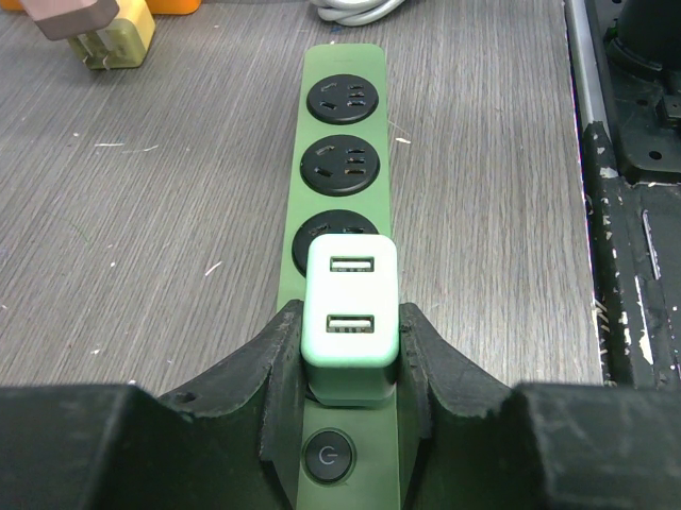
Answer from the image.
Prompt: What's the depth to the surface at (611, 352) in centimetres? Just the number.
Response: 18.7

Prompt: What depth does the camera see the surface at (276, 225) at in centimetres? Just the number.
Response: 23.2

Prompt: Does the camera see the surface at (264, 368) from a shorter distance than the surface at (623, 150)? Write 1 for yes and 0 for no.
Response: 1

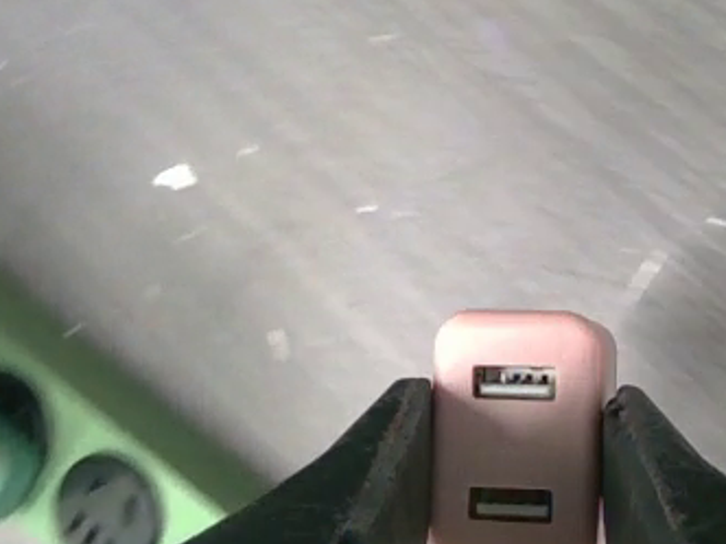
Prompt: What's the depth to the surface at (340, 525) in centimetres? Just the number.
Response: 8.9

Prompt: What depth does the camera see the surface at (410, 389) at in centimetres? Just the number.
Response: 13.8

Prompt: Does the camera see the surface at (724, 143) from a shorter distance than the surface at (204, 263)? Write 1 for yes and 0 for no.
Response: 1

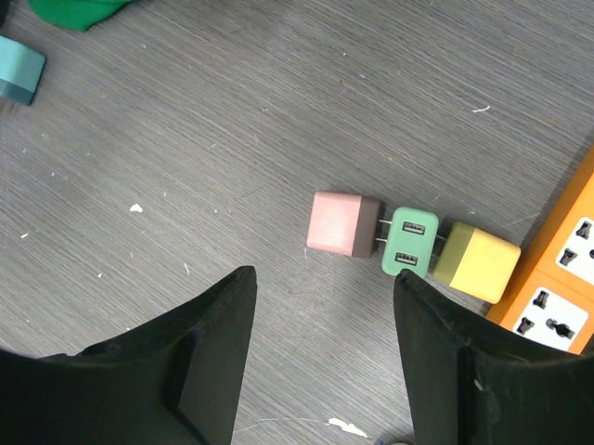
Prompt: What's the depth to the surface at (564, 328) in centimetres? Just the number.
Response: 22.6

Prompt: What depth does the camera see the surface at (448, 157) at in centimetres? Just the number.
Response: 27.5

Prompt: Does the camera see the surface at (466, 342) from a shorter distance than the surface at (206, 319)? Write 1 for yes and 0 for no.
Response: 1

